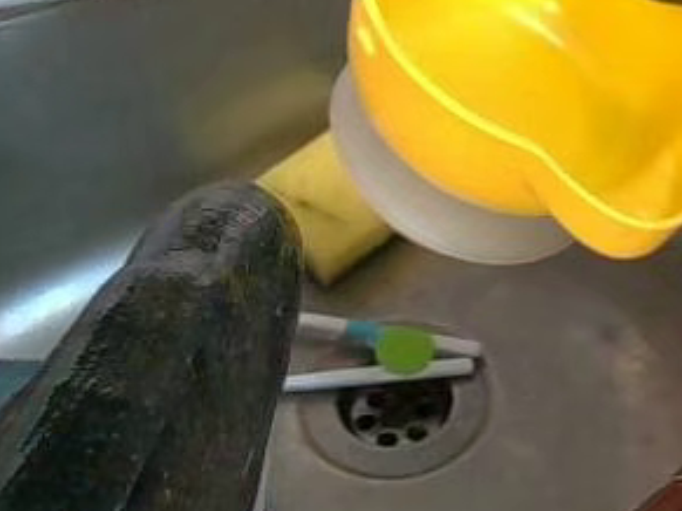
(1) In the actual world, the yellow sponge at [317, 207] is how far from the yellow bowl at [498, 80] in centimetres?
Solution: approx. 18.4 cm
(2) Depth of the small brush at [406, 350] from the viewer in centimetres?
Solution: approx. 43.0 cm
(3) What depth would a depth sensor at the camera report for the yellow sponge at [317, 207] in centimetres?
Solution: approx. 46.9 cm
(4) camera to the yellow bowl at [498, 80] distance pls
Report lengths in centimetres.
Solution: approx. 29.9 cm
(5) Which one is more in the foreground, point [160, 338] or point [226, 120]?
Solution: point [160, 338]
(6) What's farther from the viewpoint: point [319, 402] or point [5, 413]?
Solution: point [319, 402]
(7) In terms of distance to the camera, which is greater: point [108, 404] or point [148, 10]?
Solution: point [148, 10]
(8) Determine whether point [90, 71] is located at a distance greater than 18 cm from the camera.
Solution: yes
